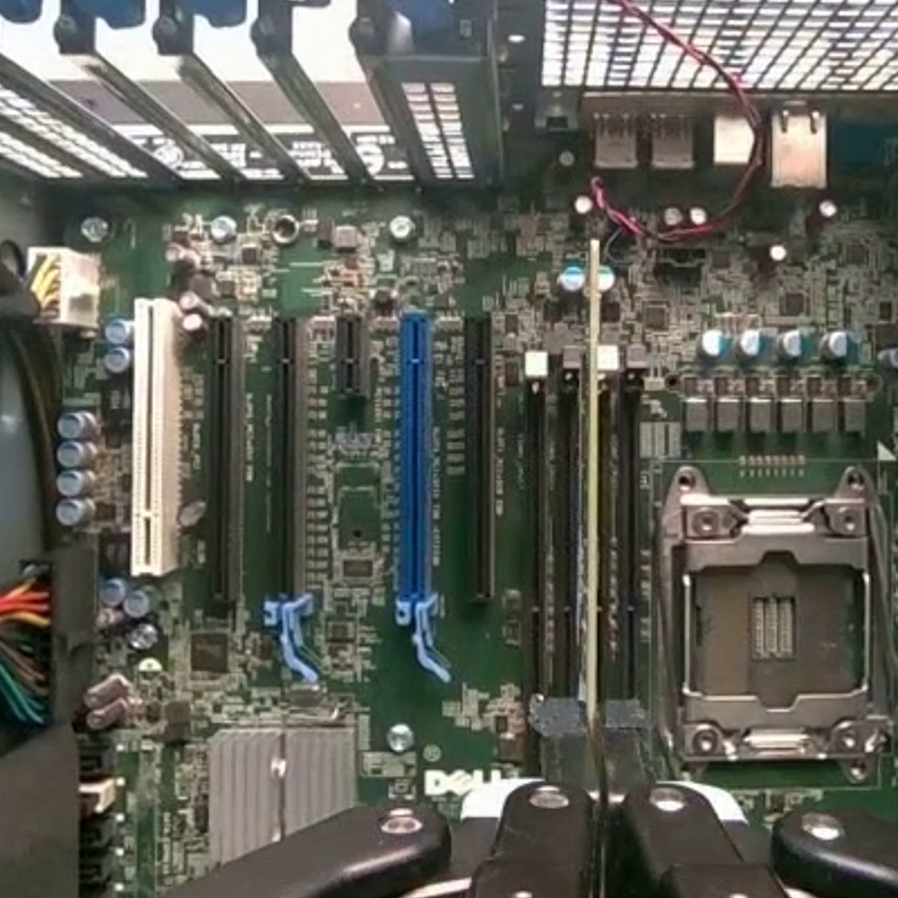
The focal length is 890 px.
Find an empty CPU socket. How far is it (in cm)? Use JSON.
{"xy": [773, 611], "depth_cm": 28.7}
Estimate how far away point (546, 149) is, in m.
0.29
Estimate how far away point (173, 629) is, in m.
0.28
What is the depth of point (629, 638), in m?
0.29
